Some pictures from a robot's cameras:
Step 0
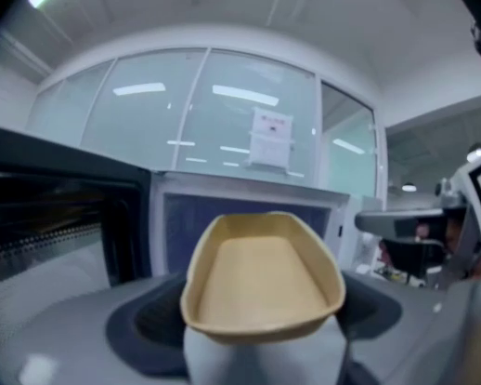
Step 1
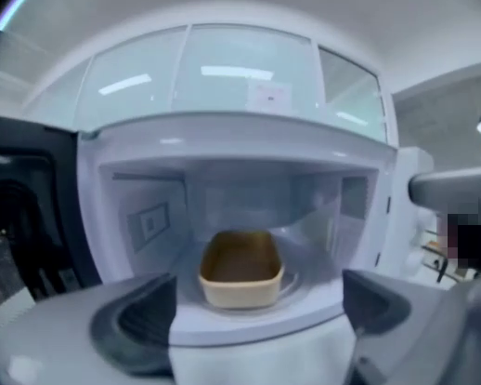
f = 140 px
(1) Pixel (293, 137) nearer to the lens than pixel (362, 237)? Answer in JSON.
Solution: {"value": true}
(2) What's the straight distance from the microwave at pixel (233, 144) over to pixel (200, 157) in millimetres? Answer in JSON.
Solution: {"value_mm": 25}
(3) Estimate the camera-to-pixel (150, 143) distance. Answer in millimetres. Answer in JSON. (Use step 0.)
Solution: {"value_mm": 955}
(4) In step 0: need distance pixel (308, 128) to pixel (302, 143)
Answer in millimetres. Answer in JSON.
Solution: {"value_mm": 156}
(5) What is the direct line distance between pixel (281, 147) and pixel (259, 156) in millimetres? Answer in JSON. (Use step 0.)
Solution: {"value_mm": 197}
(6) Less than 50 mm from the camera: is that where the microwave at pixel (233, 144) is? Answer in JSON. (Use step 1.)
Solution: {"value": false}
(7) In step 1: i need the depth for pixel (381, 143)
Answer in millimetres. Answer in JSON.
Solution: {"value_mm": 105}
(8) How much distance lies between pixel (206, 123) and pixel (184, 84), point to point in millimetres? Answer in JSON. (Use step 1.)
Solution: {"value_mm": 1071}
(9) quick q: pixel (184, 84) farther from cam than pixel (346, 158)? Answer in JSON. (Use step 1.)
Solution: {"value": true}
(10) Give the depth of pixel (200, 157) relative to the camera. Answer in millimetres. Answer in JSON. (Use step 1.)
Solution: {"value_mm": 102}
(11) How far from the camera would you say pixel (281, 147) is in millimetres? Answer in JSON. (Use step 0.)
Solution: {"value_mm": 1029}
